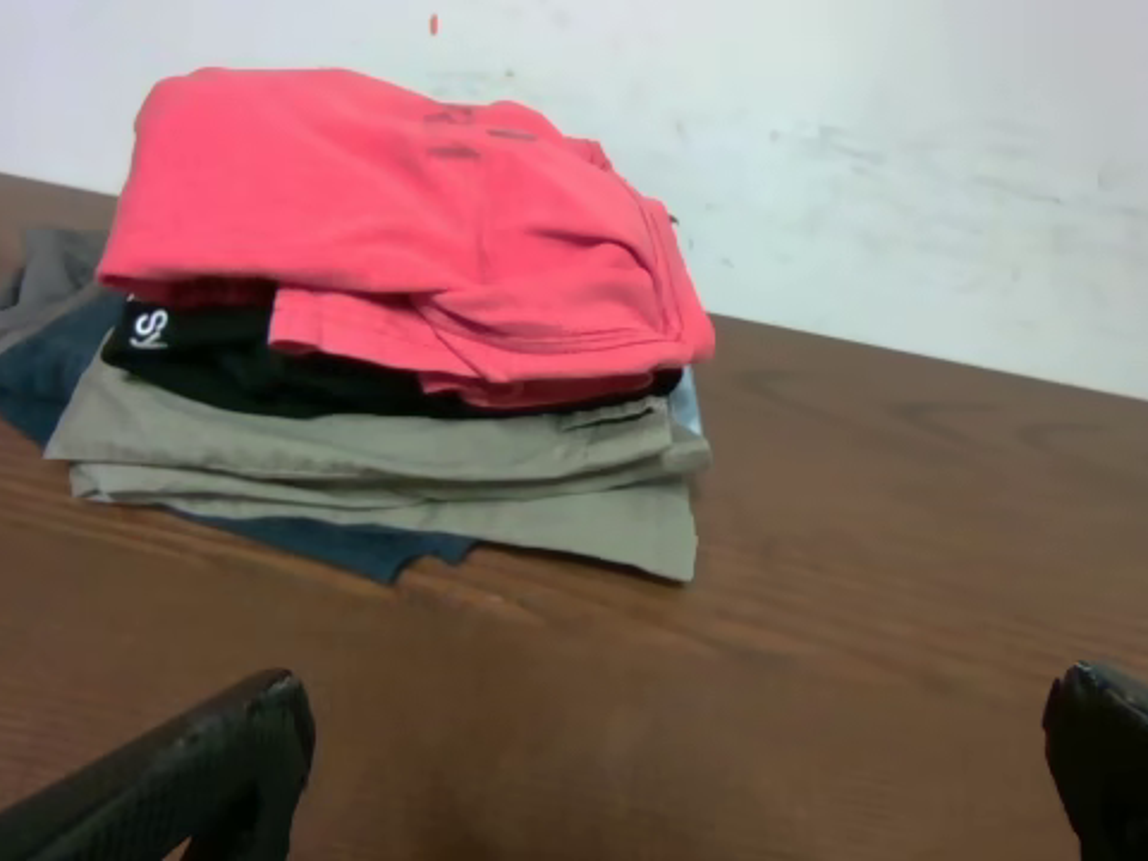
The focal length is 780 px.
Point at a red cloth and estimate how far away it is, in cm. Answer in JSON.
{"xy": [446, 228], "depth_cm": 30.1}
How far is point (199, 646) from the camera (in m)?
0.28
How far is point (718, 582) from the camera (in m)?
0.36
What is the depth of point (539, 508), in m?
0.34
